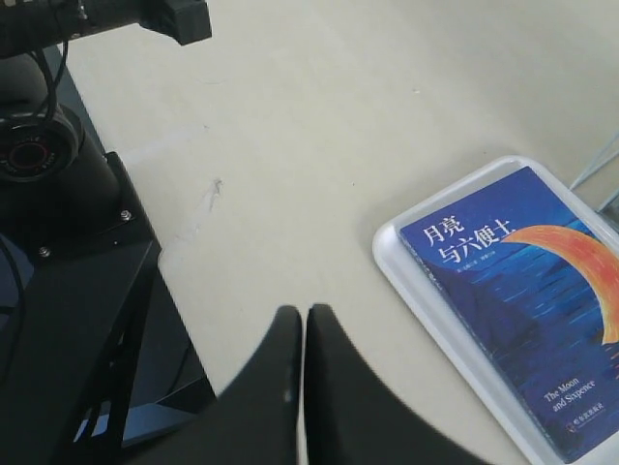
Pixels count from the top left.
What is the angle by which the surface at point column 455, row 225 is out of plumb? 89°
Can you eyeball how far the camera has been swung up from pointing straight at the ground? 29°
